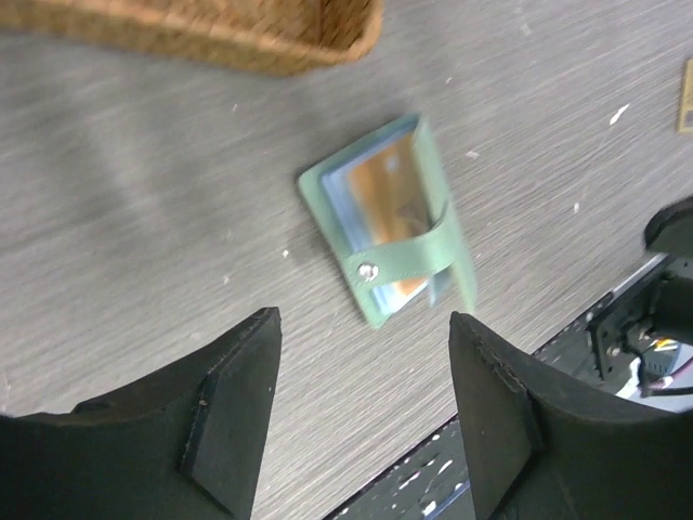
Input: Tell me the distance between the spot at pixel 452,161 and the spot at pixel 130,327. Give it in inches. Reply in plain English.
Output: In the real scene, the spot at pixel 452,161 and the spot at pixel 130,327 are separated by 8.3 inches, point to point.
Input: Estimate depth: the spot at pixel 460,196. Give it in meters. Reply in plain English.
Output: From the viewpoint of this photo, the spot at pixel 460,196 is 0.312 meters away.
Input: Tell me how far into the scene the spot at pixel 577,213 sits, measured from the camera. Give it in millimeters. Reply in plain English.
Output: The range from the camera to the spot at pixel 577,213 is 377 millimeters.
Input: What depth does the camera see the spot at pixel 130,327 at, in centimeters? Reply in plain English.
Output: The spot at pixel 130,327 has a depth from the camera of 22.7 centimeters.
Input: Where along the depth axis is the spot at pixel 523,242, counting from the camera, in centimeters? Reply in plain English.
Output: Along the camera's viewing axis, the spot at pixel 523,242 is 35.1 centimeters out.
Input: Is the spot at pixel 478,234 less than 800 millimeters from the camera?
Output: Yes
